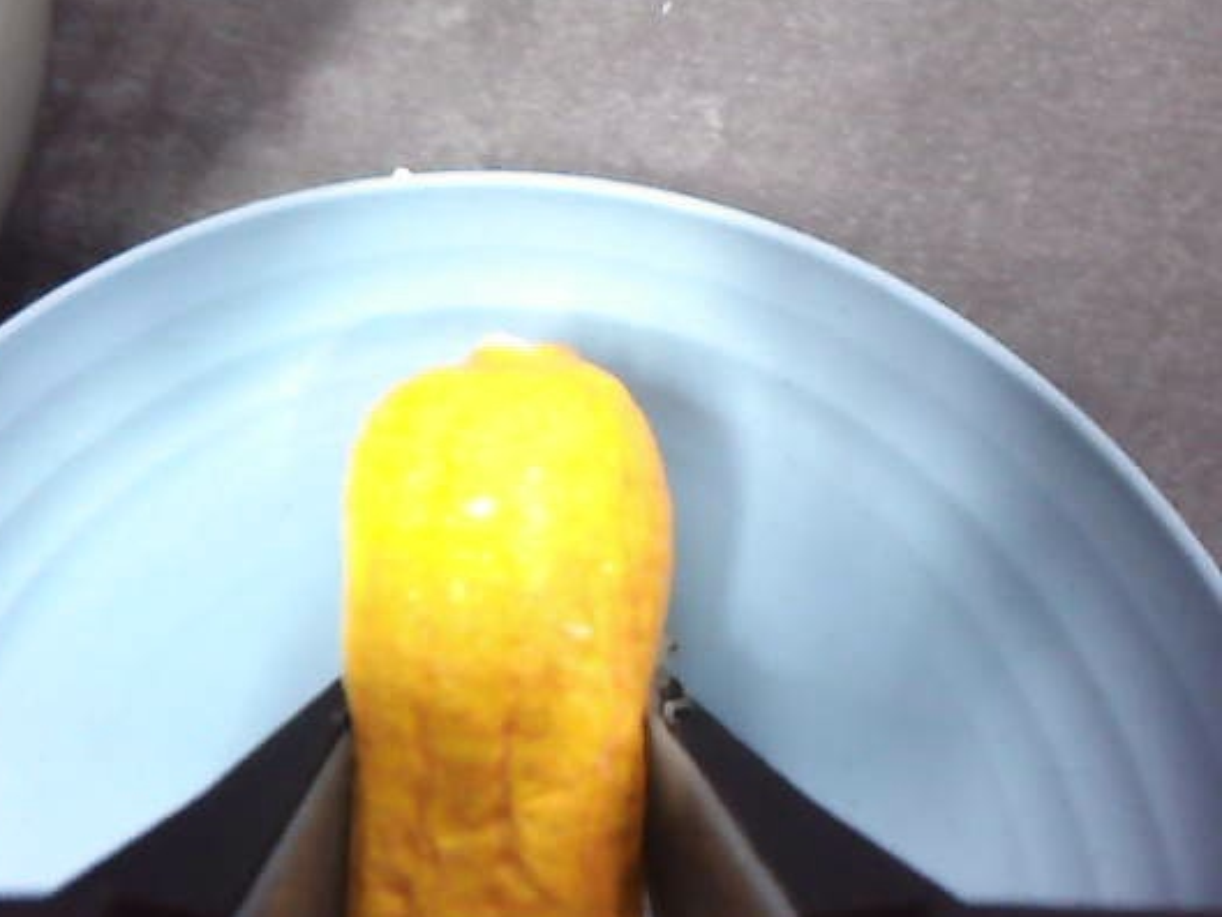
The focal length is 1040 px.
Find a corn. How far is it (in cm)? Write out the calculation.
Location: (504, 620)
Opposite edges: (347, 701), (650, 701)
Size in pixels = 650 - 347 = 303 px
Actual size ≈ 3.3 cm
Depth = focal length × actual size / size in pixels = 1040 × 3.3 / 303 = 11.3 cm
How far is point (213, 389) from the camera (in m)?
0.151
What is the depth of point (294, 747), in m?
0.107
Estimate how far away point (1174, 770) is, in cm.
12.2
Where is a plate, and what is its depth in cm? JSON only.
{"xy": [899, 530], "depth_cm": 13.8}
